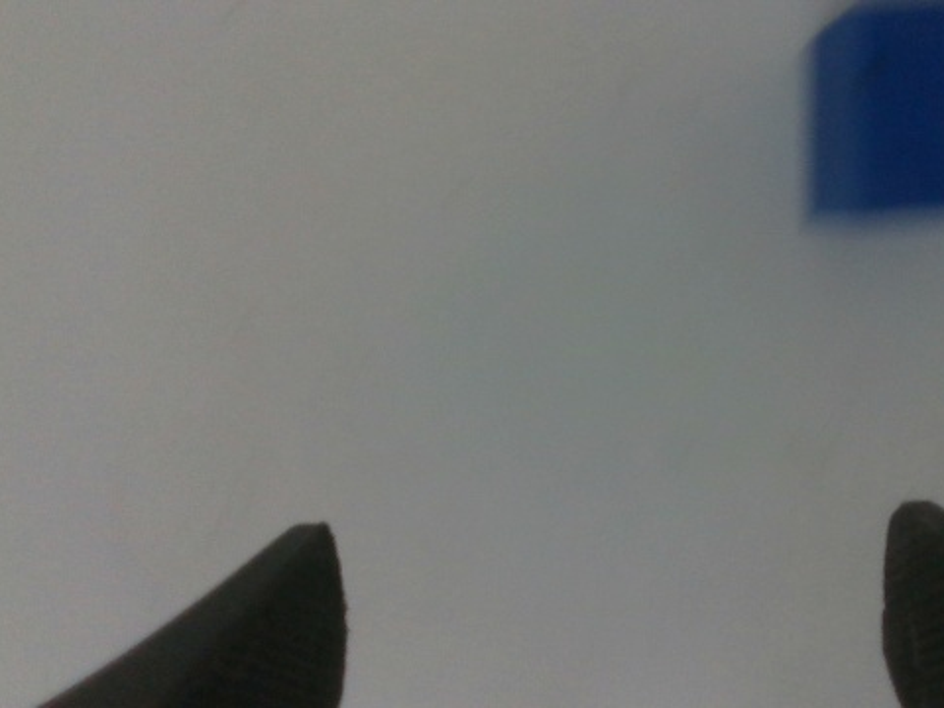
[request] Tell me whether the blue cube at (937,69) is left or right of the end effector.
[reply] The blue cube at (937,69)? right.
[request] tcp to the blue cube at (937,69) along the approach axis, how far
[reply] That'd be 12.5 centimetres.
